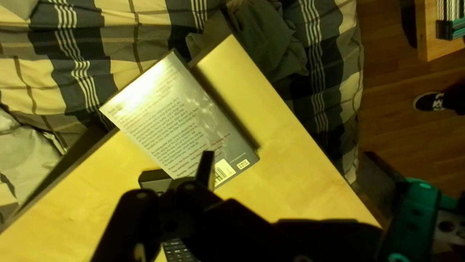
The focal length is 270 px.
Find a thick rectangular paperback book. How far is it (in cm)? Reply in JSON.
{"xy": [164, 111], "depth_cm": 30.1}
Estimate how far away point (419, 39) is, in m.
0.563
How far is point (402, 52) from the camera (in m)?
1.378
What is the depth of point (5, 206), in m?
0.767
